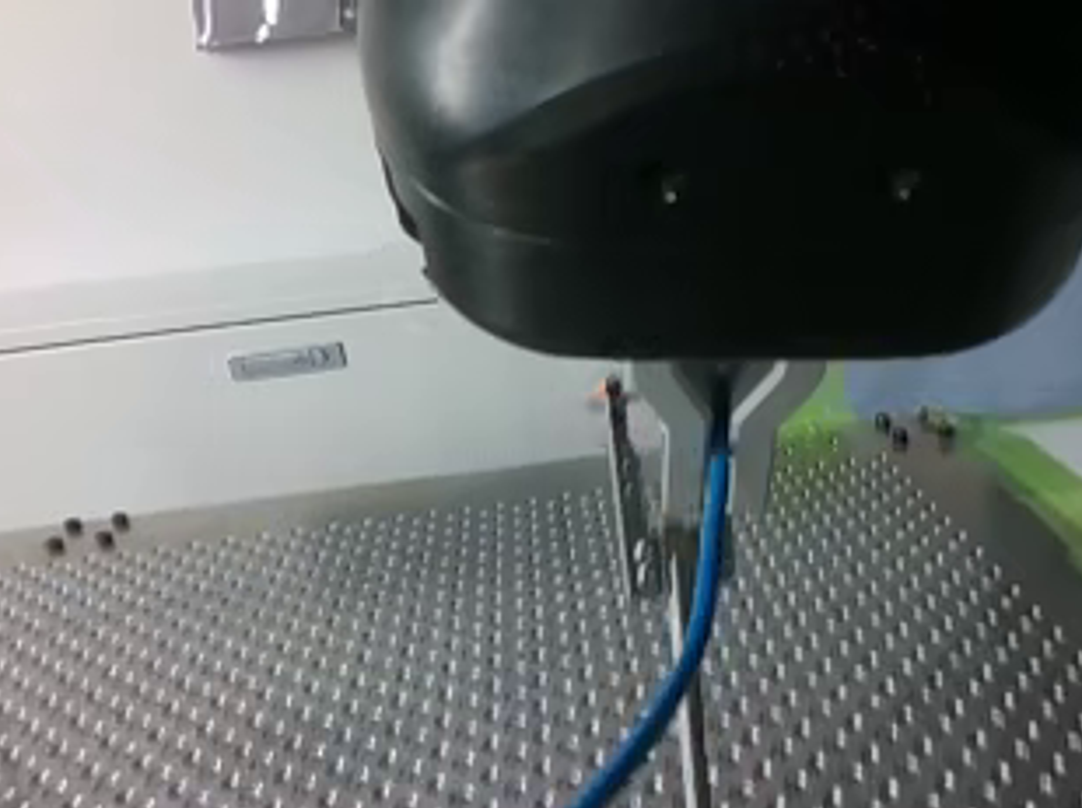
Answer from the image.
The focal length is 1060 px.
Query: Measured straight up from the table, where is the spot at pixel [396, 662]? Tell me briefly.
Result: Relative to the table, the height of the spot at pixel [396, 662] is 0 mm.
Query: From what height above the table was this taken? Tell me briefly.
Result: The lens's height over the table is 246 mm.
